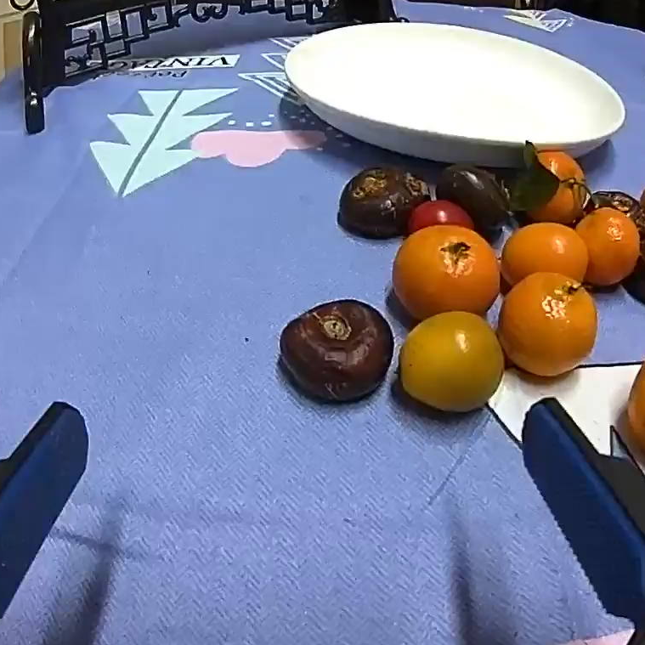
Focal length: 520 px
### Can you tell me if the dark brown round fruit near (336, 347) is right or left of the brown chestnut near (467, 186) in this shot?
left

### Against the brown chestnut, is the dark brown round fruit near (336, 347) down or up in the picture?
down

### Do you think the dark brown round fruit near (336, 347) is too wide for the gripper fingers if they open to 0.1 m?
no

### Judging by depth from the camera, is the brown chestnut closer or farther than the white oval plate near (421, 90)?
closer

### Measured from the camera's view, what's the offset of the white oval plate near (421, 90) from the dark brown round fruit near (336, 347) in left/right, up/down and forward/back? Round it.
right: 0.08 m, up: 0.16 m, forward: 0.21 m

